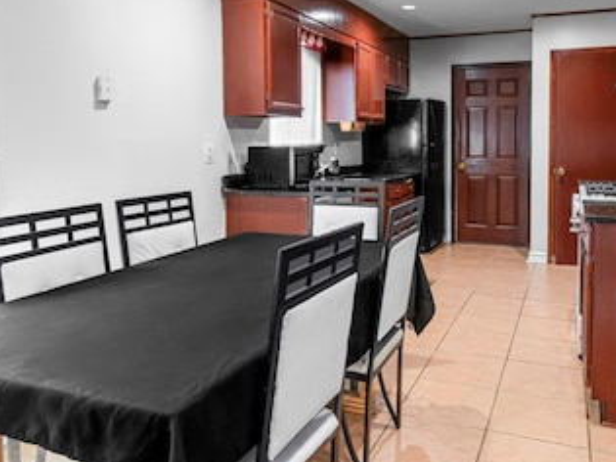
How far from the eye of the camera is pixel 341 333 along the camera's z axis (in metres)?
1.62

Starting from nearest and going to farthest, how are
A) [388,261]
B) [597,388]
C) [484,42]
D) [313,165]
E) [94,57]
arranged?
1. [388,261]
2. [597,388]
3. [94,57]
4. [313,165]
5. [484,42]

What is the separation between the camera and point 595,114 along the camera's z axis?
495 centimetres

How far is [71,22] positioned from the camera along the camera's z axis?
266 centimetres

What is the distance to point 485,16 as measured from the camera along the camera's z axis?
505 centimetres

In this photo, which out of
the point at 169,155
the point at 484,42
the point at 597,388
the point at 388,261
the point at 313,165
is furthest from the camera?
the point at 484,42

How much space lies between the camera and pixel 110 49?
288 centimetres

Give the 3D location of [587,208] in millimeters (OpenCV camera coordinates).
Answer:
(1307, -106, 2533)

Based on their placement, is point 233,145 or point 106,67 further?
point 233,145

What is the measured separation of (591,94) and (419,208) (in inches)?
144

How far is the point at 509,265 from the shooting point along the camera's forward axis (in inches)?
208

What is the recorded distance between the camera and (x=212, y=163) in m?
3.72

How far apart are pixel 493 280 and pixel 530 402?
7.26 ft

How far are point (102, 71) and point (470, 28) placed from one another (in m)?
4.09

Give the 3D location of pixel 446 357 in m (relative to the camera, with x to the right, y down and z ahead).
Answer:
(0.79, 0.69, 3.20)

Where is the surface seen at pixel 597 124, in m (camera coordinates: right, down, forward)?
(2.69, -0.99, 4.96)

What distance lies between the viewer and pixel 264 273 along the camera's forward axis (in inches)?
85.2

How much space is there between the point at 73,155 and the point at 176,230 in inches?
22.8

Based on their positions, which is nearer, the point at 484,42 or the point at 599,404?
the point at 599,404

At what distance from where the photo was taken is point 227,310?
1737 millimetres

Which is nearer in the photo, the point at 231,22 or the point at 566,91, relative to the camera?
the point at 231,22

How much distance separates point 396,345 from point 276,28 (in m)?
2.29

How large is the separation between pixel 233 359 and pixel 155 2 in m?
2.43
